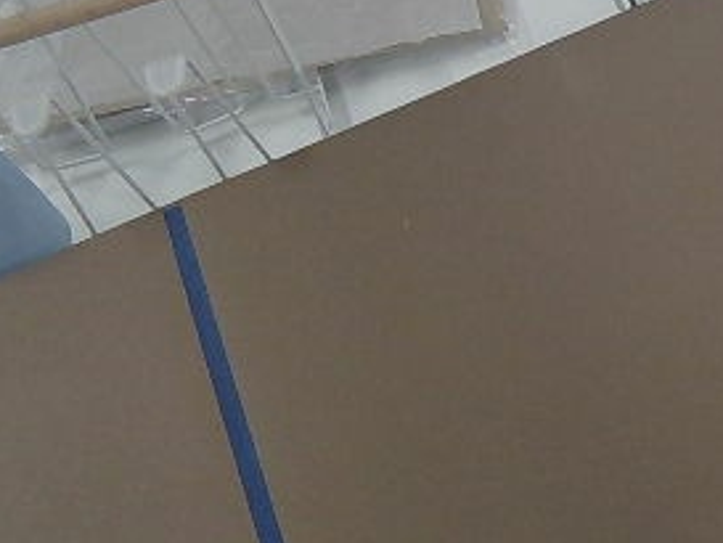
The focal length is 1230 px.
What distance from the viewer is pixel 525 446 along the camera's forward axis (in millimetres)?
539

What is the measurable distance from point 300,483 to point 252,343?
0.250 feet

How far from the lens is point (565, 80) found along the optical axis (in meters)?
0.62

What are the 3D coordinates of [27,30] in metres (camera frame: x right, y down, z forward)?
(-0.164, -0.120, 0.642)

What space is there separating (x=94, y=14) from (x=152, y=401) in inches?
7.67

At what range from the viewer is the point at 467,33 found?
76.6 cm

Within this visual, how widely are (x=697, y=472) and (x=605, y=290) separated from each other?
97 mm

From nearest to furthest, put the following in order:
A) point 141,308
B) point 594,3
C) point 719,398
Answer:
point 719,398 → point 141,308 → point 594,3

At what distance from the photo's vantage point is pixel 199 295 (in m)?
0.62

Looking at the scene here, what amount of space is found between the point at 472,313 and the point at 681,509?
134mm

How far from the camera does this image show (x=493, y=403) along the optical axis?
0.55 metres

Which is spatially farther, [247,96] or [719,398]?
[247,96]

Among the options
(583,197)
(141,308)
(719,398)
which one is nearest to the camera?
(719,398)

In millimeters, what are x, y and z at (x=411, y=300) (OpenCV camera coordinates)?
(24, 14, 588)

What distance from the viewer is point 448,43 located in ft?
2.53

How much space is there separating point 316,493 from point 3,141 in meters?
0.34

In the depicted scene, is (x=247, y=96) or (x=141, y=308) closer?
(x=141, y=308)

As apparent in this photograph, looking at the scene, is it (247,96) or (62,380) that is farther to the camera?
(247,96)

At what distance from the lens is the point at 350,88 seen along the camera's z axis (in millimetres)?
778

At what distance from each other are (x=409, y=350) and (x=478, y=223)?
72mm

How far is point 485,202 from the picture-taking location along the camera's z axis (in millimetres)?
601

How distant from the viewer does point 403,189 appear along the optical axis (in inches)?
24.30

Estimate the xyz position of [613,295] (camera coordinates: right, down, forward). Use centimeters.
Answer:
(11.6, 1.1, 56.0)
